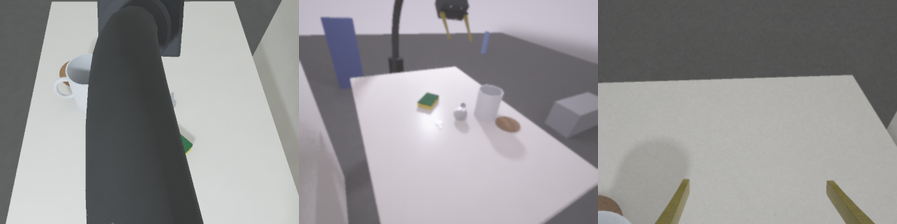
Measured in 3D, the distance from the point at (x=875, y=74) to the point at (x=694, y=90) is 150 centimeters.
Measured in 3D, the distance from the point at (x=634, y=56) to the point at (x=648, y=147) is 141 centimeters.
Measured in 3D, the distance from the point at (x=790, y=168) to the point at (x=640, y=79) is 132 centimeters.
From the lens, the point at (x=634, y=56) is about 176 centimeters away.
